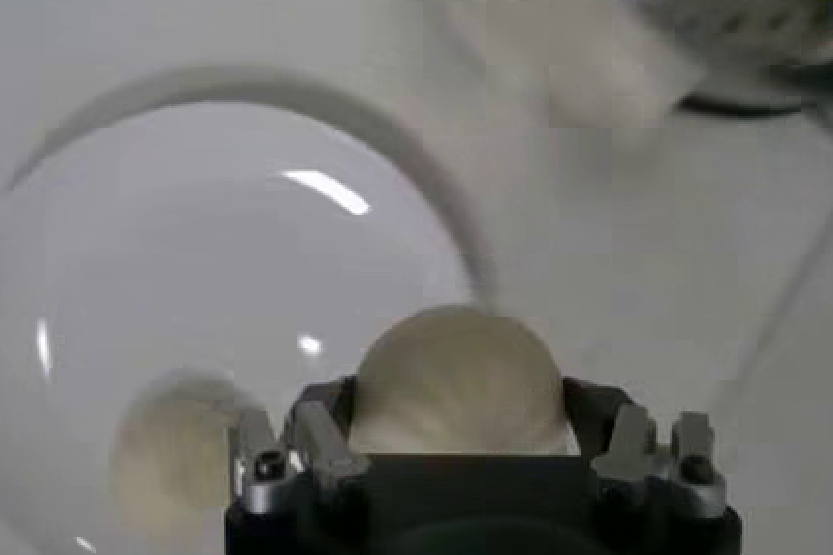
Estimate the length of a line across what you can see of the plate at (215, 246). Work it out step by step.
Actual size ≈ 30.3 cm
Opposite edges: (6, 522), (338, 130)
Size in pixels = √((338 - 6)² + (522 - 130)²) = 514 px
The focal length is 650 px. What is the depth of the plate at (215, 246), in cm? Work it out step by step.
Distance = focal length · actual size / size in pixels = 650 · 30.3 / 514 = 38.3 cm
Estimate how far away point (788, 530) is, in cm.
53.0
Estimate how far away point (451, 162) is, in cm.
43.3
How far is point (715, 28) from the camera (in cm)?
31.2
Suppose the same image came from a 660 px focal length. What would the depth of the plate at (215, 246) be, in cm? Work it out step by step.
Distance = focal length · actual size / size in pixels = 660 · 30.3 / 514 = 38.9 cm
